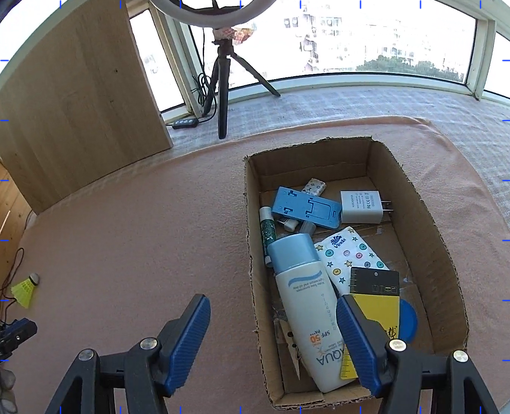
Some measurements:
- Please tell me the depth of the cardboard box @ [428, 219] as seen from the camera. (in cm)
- The camera is 17.5 centimeters from the cardboard box @ [428, 219].
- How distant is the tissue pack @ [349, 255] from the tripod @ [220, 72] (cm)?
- I get 38.3 centimeters.
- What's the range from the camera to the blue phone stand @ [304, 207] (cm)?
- Roughly 26.0 centimeters from the viewpoint.
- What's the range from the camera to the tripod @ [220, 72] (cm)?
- Looks like 38.0 centimeters.
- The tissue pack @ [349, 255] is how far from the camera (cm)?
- 20.0 centimeters from the camera.
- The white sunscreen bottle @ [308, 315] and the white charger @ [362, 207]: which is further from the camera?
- Farther: the white charger
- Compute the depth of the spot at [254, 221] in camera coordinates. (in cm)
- About 23.2 centimeters.
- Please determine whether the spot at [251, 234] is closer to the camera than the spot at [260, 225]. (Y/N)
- Y
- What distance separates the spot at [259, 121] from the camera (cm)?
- Depth: 44.7 centimeters.
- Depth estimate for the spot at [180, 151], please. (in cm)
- Estimated at 43.9 centimeters.
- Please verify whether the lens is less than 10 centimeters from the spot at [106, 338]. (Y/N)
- N
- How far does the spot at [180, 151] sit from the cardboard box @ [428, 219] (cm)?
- About 42.7 centimeters, straight-line.
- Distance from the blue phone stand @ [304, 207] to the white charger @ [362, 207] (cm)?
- Roughly 6.6 centimeters.
